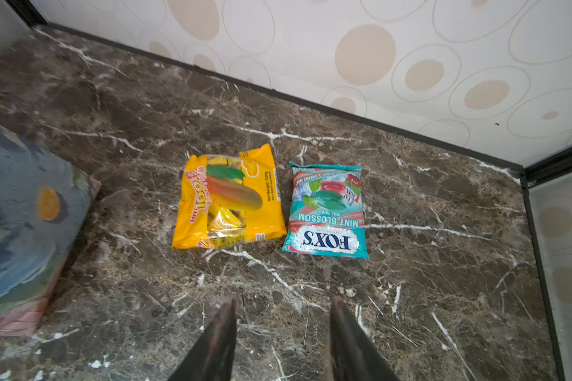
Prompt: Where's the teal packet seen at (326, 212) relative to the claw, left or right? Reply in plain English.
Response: Relative to my fingers, the teal packet seen at (326, 212) is on my right.

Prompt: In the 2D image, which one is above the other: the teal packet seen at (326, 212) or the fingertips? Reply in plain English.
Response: The teal packet seen at (326, 212) appears above the fingertips in the 2D image.

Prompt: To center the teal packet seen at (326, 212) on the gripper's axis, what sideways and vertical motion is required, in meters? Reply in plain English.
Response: The sideways and vertical offset from the gripper's axis to the teal packet seen at (326, 212) is 0.07 meters to the right and 0.09 meters down.

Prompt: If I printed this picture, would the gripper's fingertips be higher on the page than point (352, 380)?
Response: Yes.

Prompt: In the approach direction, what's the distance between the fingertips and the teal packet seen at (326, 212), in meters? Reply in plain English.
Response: Along the tool axis, the teal packet seen at (326, 212) sits beyond the tool tip by 0.22 meters.

